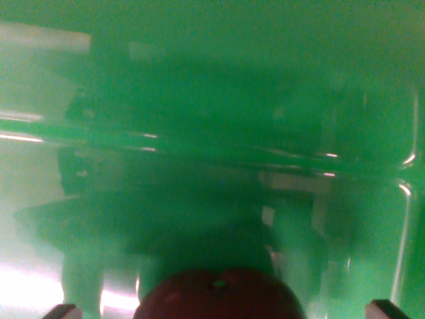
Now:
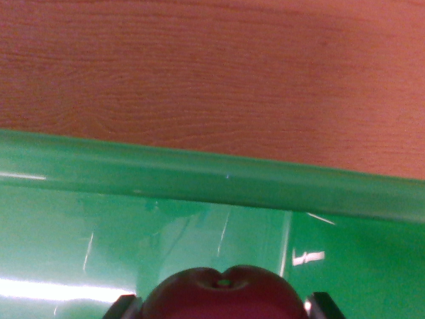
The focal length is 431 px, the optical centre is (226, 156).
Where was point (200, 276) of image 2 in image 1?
moved
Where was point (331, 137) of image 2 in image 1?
out of view
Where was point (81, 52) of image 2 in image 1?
out of view
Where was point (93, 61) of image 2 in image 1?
out of view
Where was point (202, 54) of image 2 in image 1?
out of view
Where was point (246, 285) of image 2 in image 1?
moved
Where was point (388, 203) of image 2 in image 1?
out of view
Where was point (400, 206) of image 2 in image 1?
out of view
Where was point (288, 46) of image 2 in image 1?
out of view
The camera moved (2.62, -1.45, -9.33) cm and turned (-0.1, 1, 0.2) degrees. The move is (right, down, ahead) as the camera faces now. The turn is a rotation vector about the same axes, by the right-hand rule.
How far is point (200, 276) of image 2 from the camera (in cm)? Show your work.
Same point in image 1: it moved, so can't triangulate
Depth ≈ 14.3 cm
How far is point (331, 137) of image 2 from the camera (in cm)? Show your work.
Same point in image 1: out of view, so can't triangulate
Depth ≈ 25.3 cm
